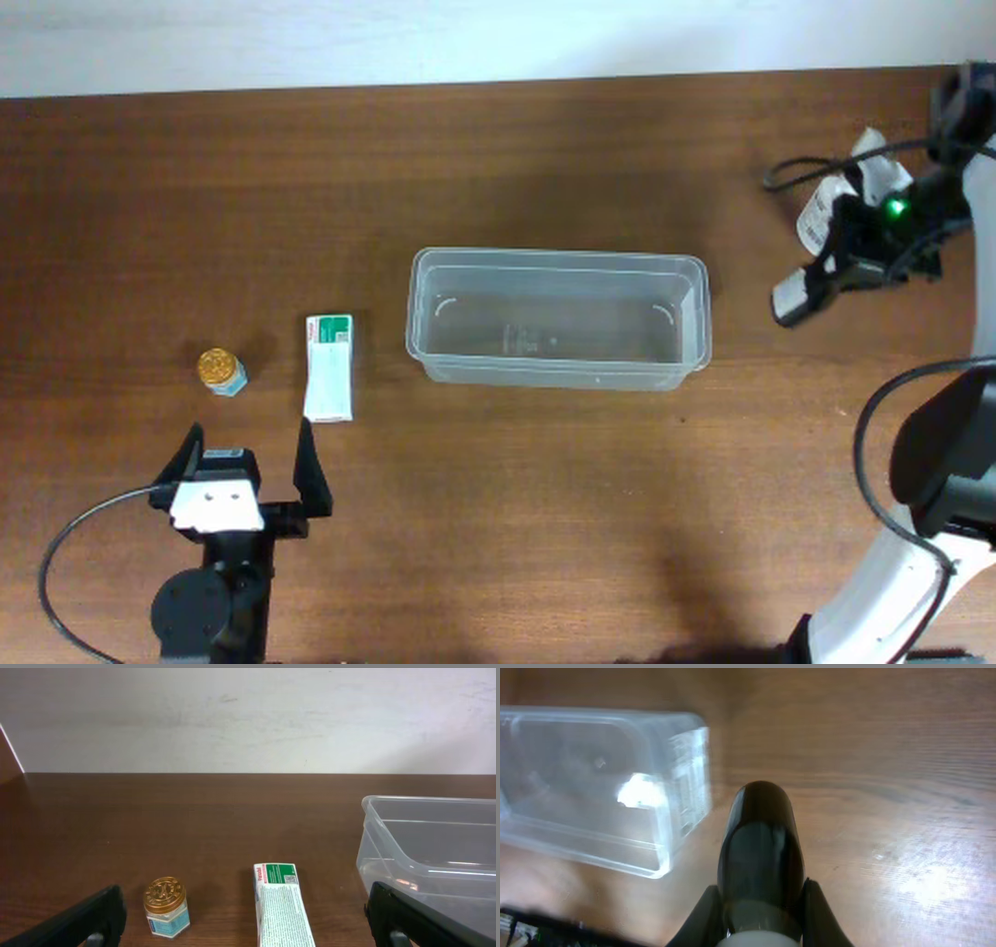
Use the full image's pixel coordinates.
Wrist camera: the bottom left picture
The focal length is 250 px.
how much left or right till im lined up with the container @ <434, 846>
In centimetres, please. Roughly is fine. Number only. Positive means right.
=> 25
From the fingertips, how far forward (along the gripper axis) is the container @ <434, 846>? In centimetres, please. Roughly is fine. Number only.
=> 21
